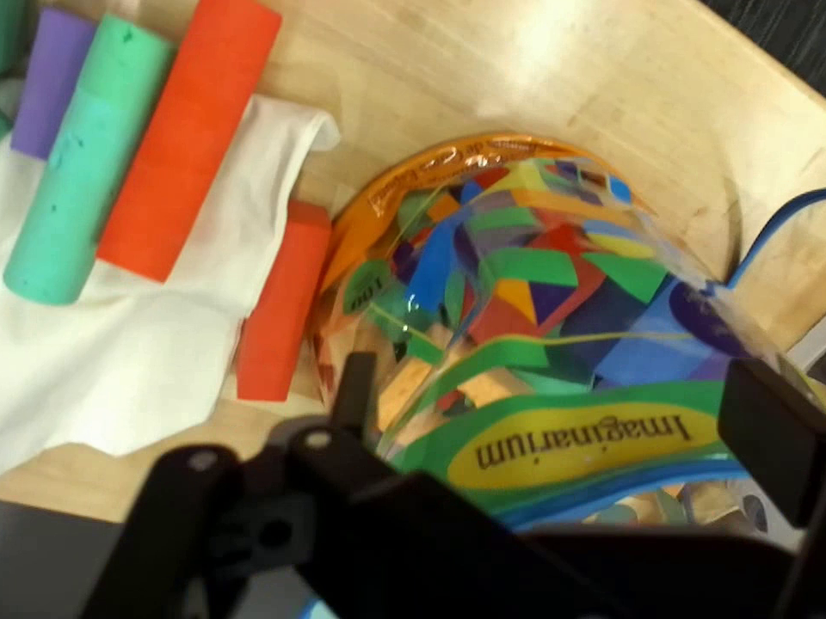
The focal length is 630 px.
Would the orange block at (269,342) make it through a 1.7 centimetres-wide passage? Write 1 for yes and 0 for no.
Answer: 0
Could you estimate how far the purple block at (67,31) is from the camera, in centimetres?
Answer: Its depth is about 31.2 centimetres.
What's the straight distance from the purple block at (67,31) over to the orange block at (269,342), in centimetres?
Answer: Somewhere around 21.0 centimetres.
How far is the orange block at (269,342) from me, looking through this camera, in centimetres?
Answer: It's about 43.0 centimetres away.
